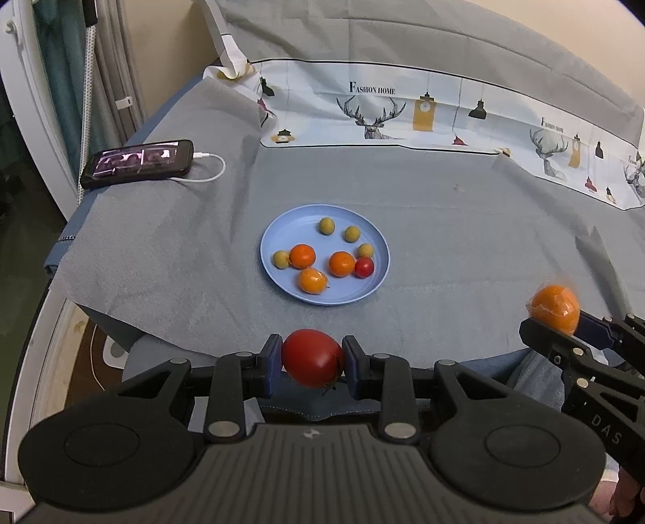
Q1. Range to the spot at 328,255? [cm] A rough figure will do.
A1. 47 cm

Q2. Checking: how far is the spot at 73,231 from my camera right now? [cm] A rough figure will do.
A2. 27 cm

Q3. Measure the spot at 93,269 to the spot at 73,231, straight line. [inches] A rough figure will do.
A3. 3 in

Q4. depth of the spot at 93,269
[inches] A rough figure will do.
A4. 10 in

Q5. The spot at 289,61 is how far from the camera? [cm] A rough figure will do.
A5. 62 cm

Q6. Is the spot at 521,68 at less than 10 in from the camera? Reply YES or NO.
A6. NO

